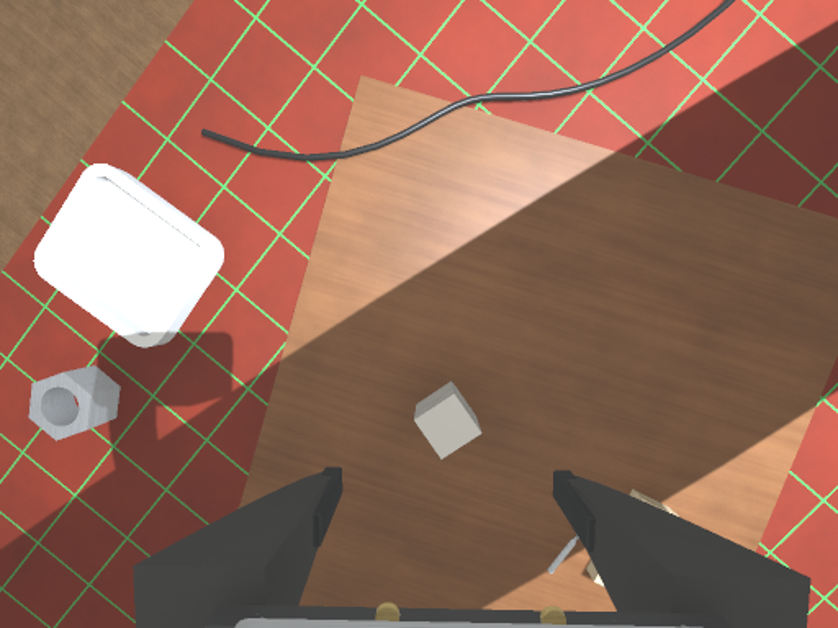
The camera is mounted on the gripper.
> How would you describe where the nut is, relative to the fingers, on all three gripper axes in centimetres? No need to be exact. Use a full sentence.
For the tool tip to get to the nut, move it 25 cm to the left, 0 cm up and 9 cm forward.
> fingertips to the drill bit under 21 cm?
yes
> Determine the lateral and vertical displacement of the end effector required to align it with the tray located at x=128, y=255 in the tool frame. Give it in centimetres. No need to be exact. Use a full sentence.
In the plane perpendicular to the gripper's axis, the tool must move to align with the tray by 20 cm to the left and 10 cm up.
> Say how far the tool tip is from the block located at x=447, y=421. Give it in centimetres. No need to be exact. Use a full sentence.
The distance from the fingertips to the block located at x=447, y=421 is 6 cm.
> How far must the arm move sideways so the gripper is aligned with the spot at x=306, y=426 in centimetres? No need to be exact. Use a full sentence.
Seen from the wrist camera, the spot at x=306, y=426 is offset from the fingertips by 9 cm to the left.
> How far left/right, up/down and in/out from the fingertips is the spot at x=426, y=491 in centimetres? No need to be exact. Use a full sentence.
To land the fingertips on the spot at x=426, y=491, translate the gripper 1 cm to the left, 5 cm down and 9 cm forward.
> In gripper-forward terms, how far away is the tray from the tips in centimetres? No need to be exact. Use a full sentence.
The forward offset of the tray from the gripper's fingertips along the approach axis is 9 cm.
